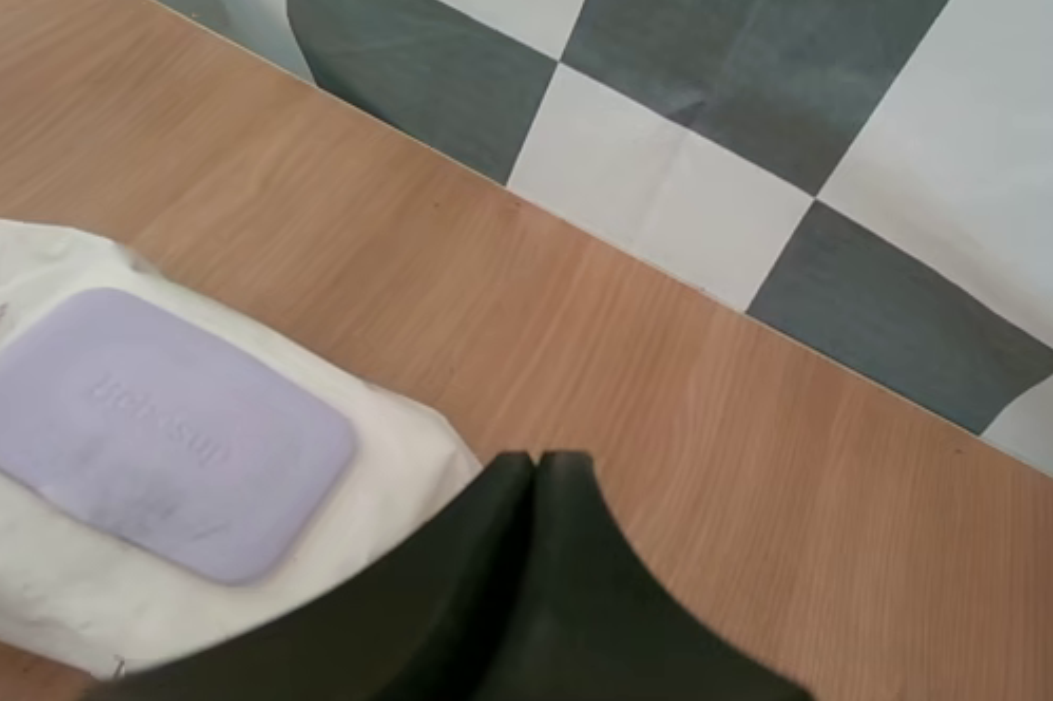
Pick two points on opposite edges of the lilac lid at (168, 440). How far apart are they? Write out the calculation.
Physical span ≈ 11.1 cm
Opposite edges: (10, 342), (304, 525)
Span in the image = √((304 − 10)² + (525 − 342)²) = 346 px
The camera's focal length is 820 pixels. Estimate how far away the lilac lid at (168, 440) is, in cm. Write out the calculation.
Depth = focal length × physical span ÷ span in the image = 820 × 11.1 ÷ 346 = 26.3 cm
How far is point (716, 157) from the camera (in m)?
0.43
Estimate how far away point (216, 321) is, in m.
0.30
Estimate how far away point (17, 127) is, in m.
0.39
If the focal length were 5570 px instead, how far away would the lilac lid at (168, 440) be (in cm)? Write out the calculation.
Depth = focal length × physical span ÷ span in the image = 5570 × 11.1 ÷ 346 = 178.7 cm
